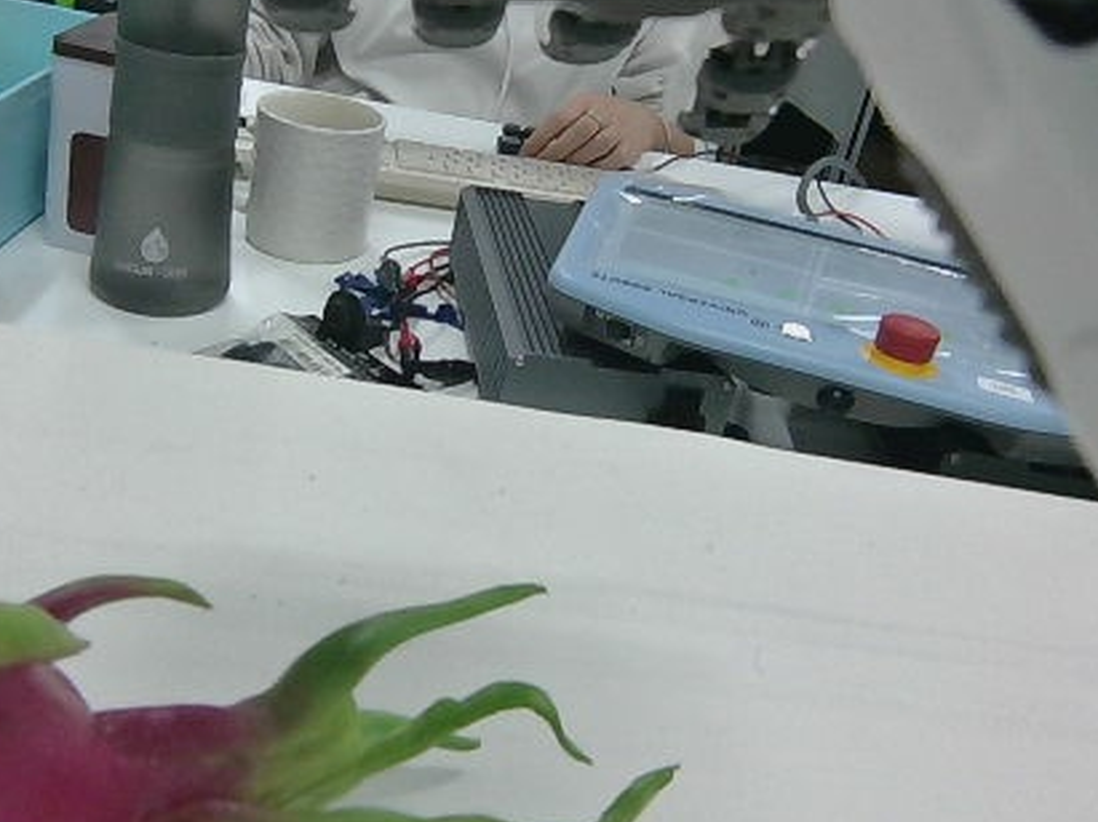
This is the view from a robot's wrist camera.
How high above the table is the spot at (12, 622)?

Its height is 11.0 cm.

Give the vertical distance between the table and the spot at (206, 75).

Its height is 5.5 cm.

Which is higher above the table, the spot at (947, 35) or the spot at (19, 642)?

The spot at (947, 35) is higher.

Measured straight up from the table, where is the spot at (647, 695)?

It's 0.0 cm up.

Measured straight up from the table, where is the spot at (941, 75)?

Its height is 24.4 cm.

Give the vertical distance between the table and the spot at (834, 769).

Its height is 0.0 cm.

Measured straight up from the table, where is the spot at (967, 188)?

Its height is 23.8 cm.

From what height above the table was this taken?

It's 26.0 cm up.

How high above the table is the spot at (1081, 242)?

It's 23.8 cm up.

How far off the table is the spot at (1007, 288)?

It's 23.3 cm up.

